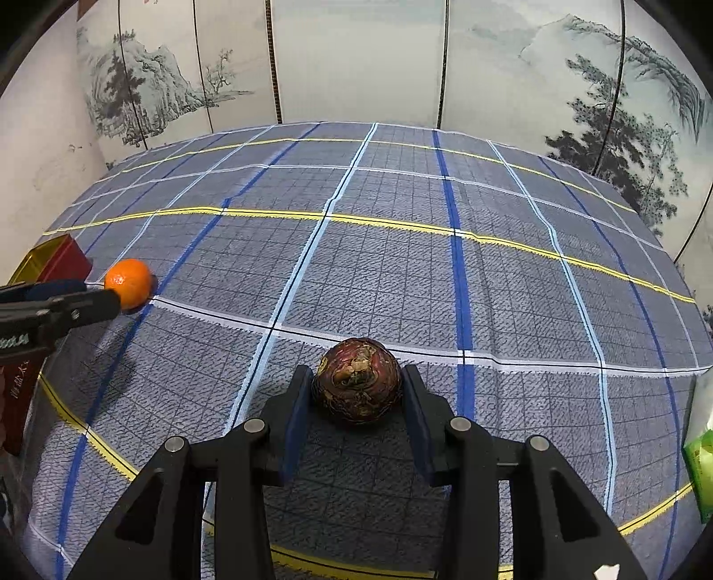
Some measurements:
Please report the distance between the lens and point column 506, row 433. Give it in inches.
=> Judging by eye, point column 506, row 433 is 4.1 in from the camera.
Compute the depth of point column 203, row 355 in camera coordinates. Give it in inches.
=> From the viewpoint of this photo, point column 203, row 355 is 5.3 in away.
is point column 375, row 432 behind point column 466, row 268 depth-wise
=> No
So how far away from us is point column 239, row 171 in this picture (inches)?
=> Point column 239, row 171 is at a depth of 11.6 in.
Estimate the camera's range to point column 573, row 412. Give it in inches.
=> The distance from the camera to point column 573, row 412 comes out to 4.1 in.
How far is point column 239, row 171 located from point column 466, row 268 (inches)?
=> Point column 239, row 171 and point column 466, row 268 sit about 11.2 in from each other.
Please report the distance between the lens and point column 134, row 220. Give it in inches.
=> Point column 134, row 220 appears at a camera distance of 9.8 in.
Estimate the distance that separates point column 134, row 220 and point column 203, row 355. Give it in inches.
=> Straight-line distance, point column 134, row 220 to point column 203, row 355: 9.9 in.
